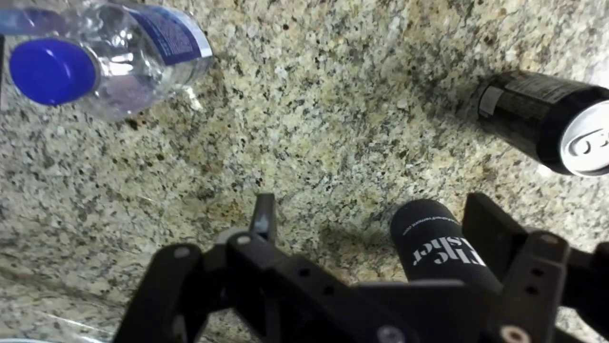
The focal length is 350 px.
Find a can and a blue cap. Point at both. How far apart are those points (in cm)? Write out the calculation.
Can: pixel (544, 111), depth ≈ 24.6 cm
Blue cap: pixel (54, 74), depth ≈ 16.1 cm
Difference across the image ≈ 28.4 cm
Depth difference = 24.6 − 16.1 = 8.5 cm
Straight-line distance = √(difference across the image² + depth difference²) = √(28.4² + 8.5²) = 29.6 cm
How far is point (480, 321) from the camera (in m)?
0.084
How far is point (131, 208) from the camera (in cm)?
39.5
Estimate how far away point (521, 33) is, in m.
0.318
